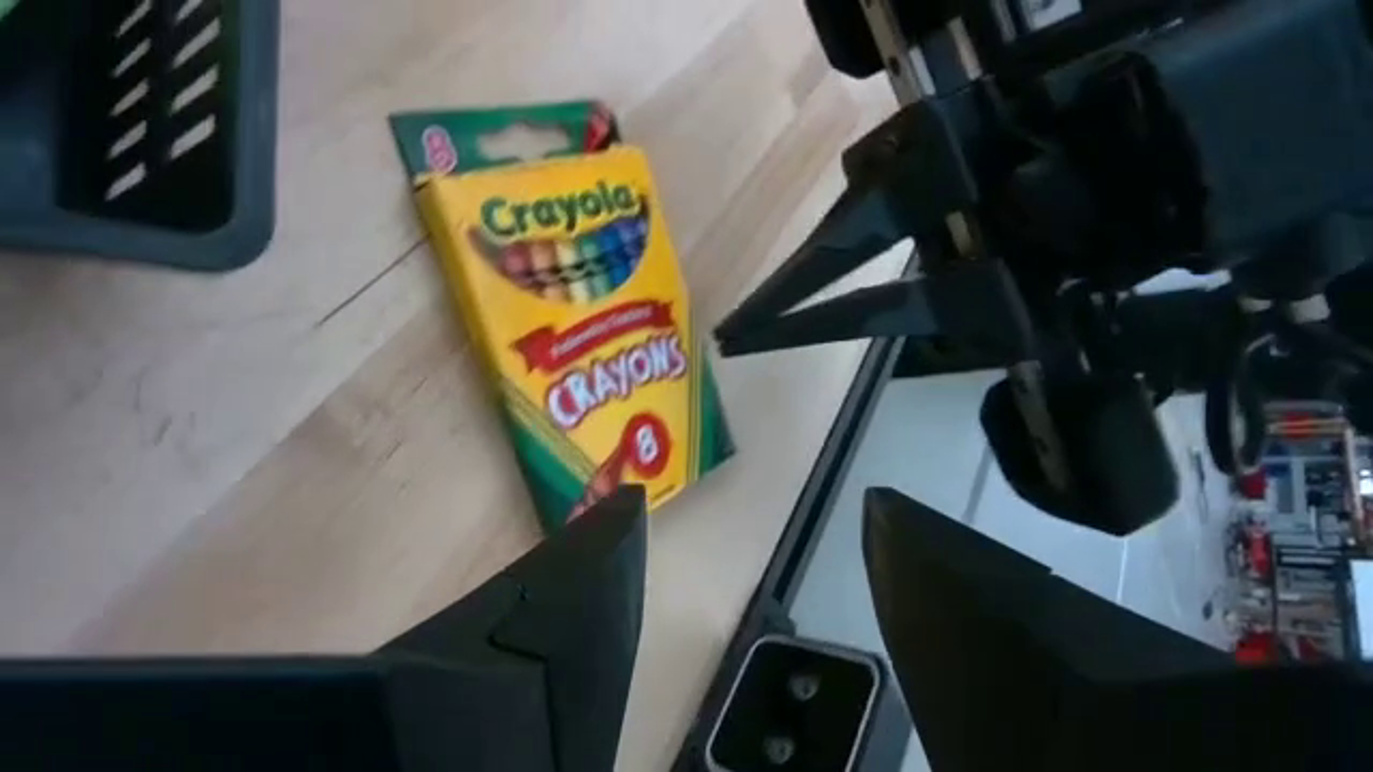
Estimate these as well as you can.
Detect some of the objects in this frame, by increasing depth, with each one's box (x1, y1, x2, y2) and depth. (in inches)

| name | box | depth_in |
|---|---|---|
| black plastic basket | [0, 0, 279, 270] | 4.3 |
| yellow crayon box | [390, 103, 734, 530] | 7.0 |

